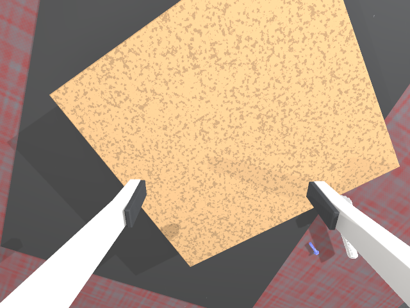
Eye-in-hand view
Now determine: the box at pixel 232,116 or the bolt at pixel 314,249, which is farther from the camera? It's the bolt.
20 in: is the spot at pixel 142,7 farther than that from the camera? no
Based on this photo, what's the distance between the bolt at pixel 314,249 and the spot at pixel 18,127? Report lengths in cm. Approximately 31.6 cm.
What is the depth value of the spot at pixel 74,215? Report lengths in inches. Roughly 9.5 in.
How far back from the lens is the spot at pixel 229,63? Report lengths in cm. Depth: 14.9 cm.
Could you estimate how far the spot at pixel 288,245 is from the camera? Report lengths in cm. It's about 25.7 cm away.
